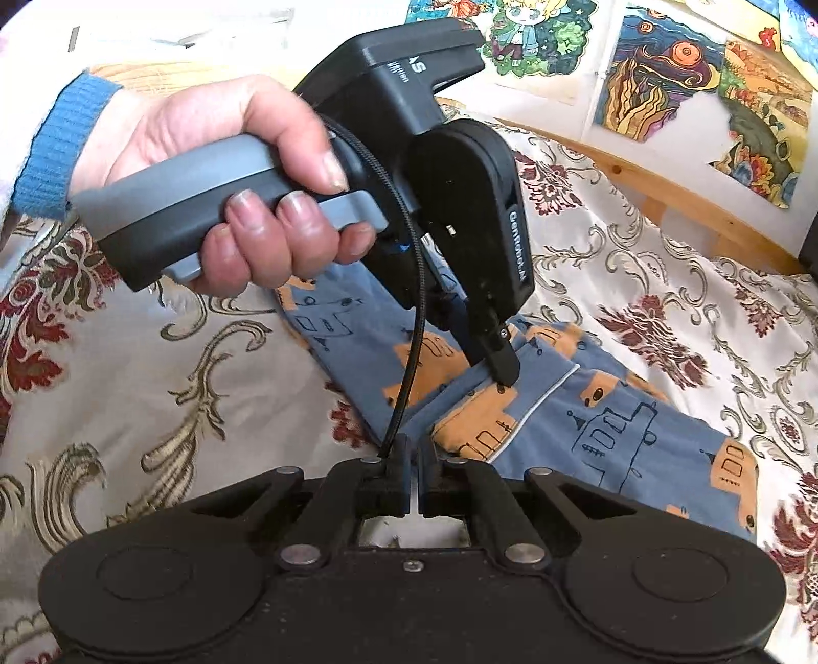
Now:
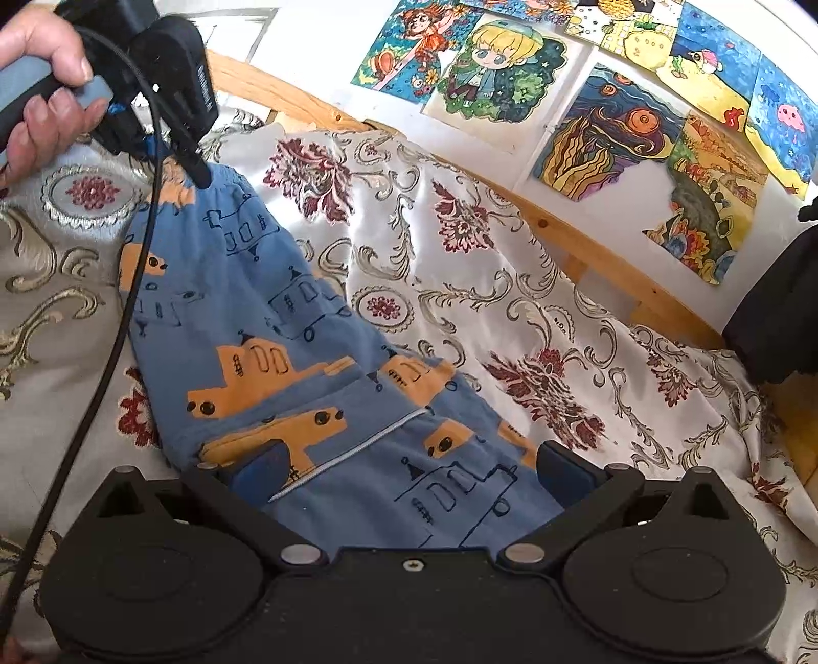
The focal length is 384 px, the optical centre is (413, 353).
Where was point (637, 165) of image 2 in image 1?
[691, 99]
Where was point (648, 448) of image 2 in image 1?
[745, 379]
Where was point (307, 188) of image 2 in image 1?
hidden
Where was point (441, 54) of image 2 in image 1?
[476, 19]
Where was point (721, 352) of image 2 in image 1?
[800, 277]
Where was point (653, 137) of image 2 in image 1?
[699, 68]
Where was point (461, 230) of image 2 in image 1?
[549, 193]
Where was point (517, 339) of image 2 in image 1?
[619, 290]
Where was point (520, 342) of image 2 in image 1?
[622, 292]
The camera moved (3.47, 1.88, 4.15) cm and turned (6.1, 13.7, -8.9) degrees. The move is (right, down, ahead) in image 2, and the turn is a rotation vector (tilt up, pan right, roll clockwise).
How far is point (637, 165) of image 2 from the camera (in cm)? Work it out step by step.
Match in image 1: (691, 99)
Lens distortion: too large to triangulate
Estimated depth ≈ 69.1 cm
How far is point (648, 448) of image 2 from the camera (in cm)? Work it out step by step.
Match in image 1: (745, 379)
Lens distortion: too large to triangulate
Estimated depth ≈ 38.9 cm
